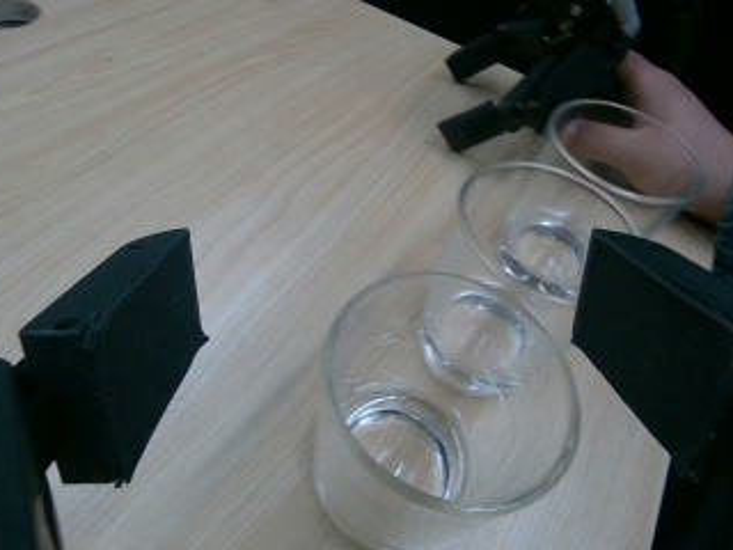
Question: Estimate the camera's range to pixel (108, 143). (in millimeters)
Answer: 296 mm.

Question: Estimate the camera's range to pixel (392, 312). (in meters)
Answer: The depth is 0.177 m.

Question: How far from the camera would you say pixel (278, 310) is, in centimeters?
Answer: Maybe 24.2 cm.

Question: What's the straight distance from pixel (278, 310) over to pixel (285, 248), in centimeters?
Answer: Close to 4.0 cm.

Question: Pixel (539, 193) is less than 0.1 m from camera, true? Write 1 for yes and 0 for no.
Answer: 0

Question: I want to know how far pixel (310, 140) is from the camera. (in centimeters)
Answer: I'd estimate 32.8 cm.

